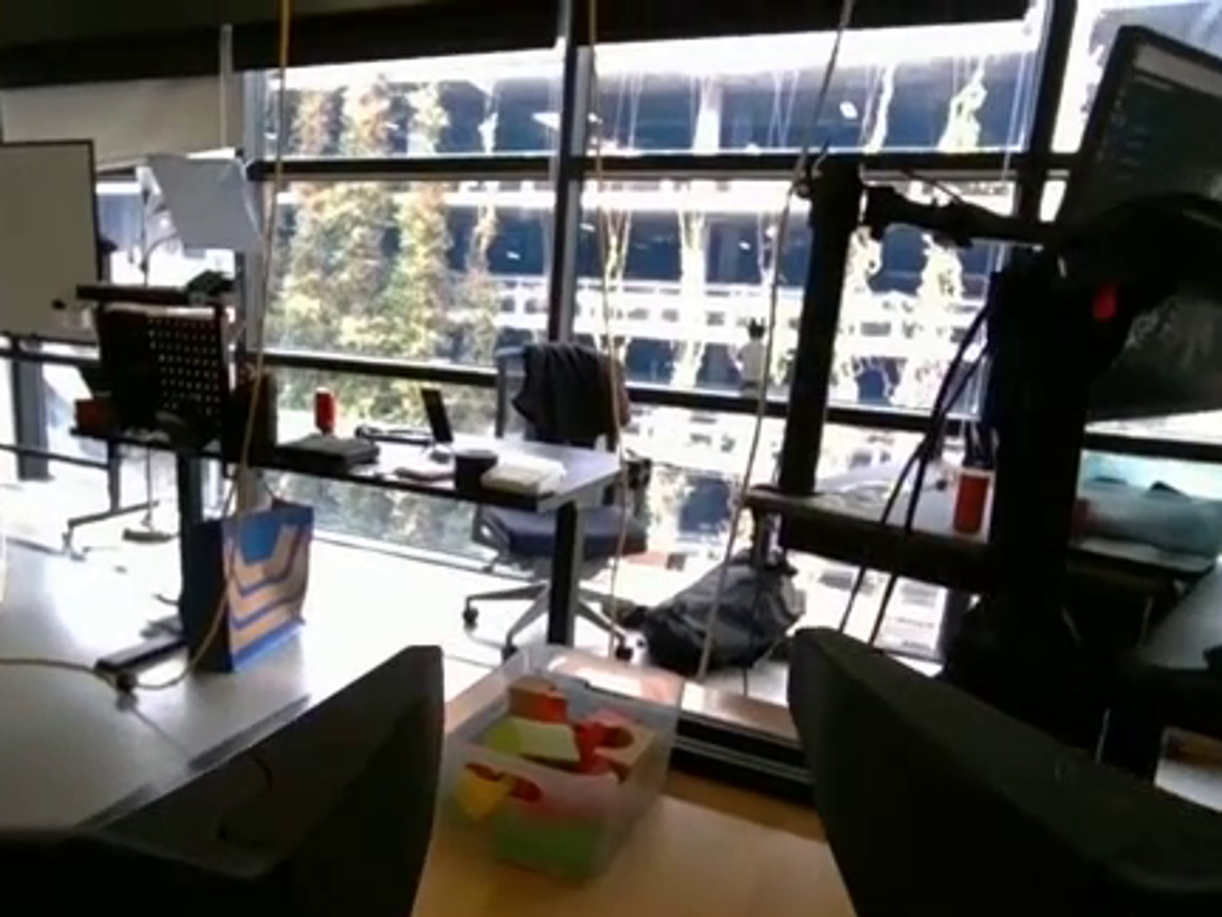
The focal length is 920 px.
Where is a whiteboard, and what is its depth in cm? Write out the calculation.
Position in the image: (7, 193)
Edges: (9, 146), (14, 332)
Size in pixels = √((14 − 9)² + (332 − 146)²) = 186 px
Physical size ≈ 71.5 cm
Depth = focal length × physical size ÷ size in pixels = 920 × 71.5 ÷ 186 = 353.7 cm
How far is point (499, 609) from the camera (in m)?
3.602
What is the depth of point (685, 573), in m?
3.478
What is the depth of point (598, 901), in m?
0.587
